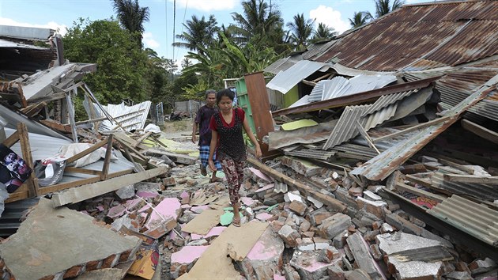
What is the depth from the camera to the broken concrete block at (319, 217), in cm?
298.2
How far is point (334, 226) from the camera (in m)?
2.699
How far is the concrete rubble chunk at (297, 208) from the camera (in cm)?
321.5
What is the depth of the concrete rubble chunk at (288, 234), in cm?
271.9
